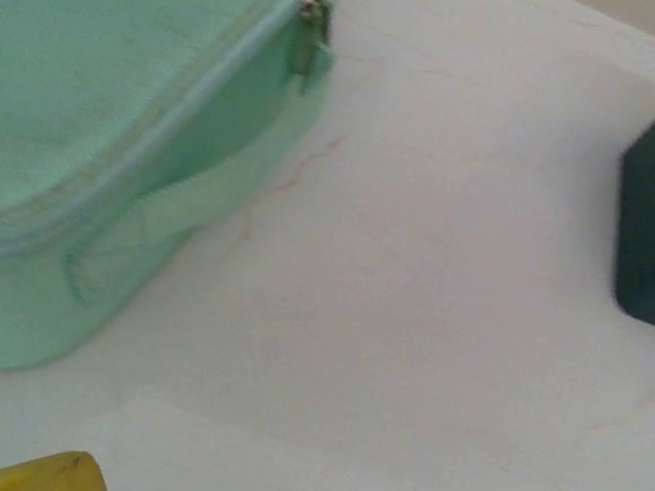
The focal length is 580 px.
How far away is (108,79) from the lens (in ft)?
0.637

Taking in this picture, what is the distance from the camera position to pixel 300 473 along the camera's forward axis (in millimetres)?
227

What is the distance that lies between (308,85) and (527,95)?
17.4cm

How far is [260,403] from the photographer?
238 mm

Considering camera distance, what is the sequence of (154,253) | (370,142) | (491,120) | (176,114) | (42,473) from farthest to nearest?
1. (491,120)
2. (370,142)
3. (154,253)
4. (176,114)
5. (42,473)

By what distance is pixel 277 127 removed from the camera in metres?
0.242

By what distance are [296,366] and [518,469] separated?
0.106 metres

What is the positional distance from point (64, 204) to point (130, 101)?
4.1 centimetres

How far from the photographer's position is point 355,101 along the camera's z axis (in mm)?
335

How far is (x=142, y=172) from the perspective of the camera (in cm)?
19.5

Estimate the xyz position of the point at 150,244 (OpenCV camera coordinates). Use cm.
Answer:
(-6.7, 0.0, 23.0)

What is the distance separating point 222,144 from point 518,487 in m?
0.188

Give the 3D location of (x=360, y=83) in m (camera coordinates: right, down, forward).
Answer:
(0.020, -0.095, 0.343)

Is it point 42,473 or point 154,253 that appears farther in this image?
point 154,253

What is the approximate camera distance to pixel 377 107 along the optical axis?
0.336 metres

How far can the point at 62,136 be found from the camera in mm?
179

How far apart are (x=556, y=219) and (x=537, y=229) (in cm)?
1.6

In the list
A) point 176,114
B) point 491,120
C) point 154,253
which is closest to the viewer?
point 176,114

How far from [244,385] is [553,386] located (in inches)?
5.63

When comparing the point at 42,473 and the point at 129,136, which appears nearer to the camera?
the point at 42,473

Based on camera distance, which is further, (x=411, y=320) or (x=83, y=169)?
(x=411, y=320)

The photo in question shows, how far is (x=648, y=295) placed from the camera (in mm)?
274

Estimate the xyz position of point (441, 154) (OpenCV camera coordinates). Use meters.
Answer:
(0.065, -0.052, 0.327)
